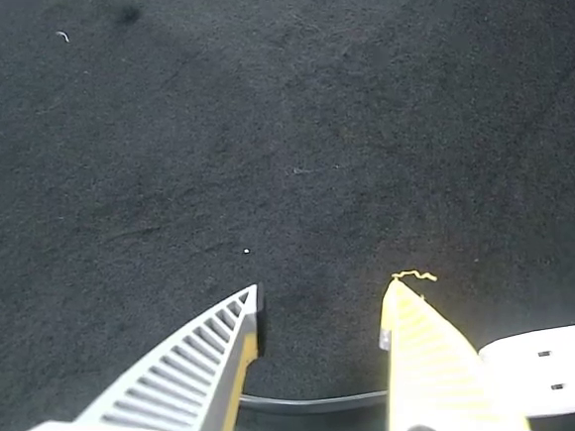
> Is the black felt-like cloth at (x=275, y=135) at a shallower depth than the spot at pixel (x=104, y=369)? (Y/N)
N
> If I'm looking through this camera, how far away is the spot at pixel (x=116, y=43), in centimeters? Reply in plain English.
The depth of the spot at pixel (x=116, y=43) is 26.2 cm.
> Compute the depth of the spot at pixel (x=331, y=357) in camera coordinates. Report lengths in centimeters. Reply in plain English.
The estimated depth of the spot at pixel (x=331, y=357) from the camera is 18.5 cm.
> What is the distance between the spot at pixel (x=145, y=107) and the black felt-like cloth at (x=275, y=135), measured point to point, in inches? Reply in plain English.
The real-world distance between the spot at pixel (x=145, y=107) and the black felt-like cloth at (x=275, y=135) is approximately 2.8 in.
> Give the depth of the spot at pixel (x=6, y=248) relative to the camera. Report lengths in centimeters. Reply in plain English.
Along the camera's viewing axis, the spot at pixel (x=6, y=248) is 20.4 cm out.
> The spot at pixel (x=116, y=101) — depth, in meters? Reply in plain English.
From the viewpoint of this photo, the spot at pixel (x=116, y=101) is 0.243 m away.
